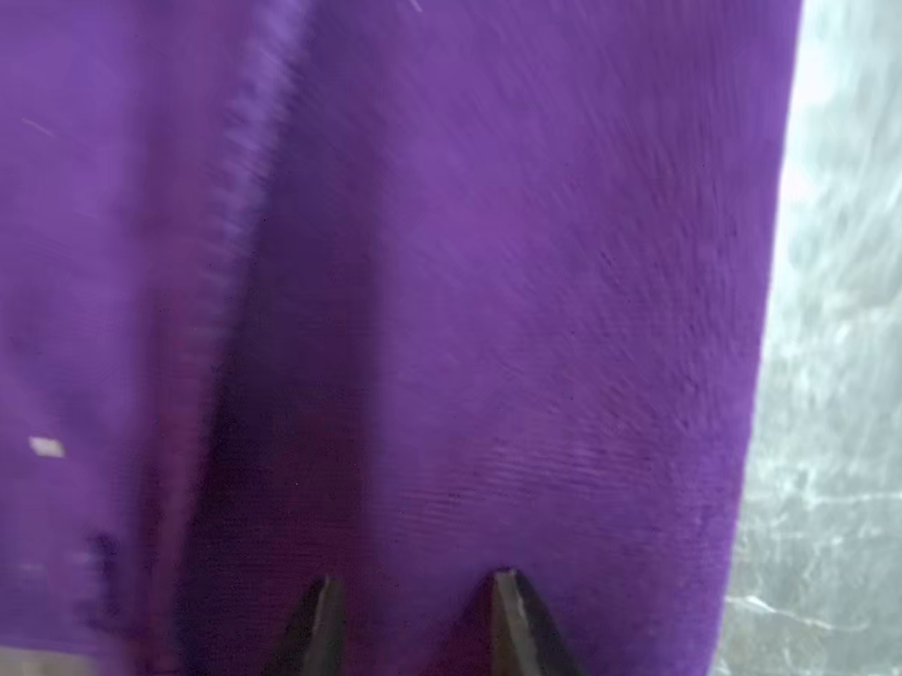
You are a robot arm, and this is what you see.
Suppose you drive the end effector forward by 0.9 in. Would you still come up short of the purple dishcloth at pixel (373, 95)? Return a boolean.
True
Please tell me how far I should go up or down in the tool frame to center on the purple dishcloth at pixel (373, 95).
Up 3.0 in
